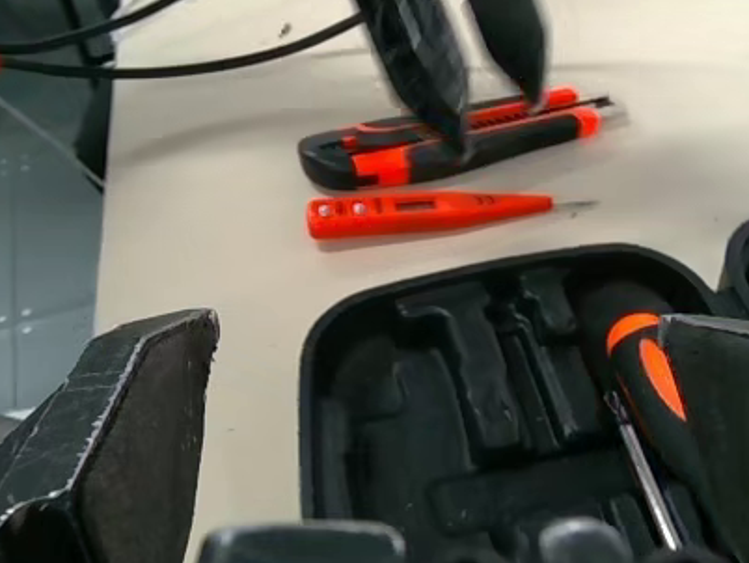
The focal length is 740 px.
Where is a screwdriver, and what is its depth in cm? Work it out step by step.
Location: (410, 213)
Endpoints: (307, 220), (590, 201)
Span in the image = √((590 − 307)² + (220 − 201)²) = 284 px
Physical span ≈ 13.0 cm
Distance from the camera = focal length × physical span ÷ span in the image = 740 × 13.0 ÷ 284 = 33.9 cm
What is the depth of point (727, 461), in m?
0.085
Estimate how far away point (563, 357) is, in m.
0.251
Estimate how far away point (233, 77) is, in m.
0.435
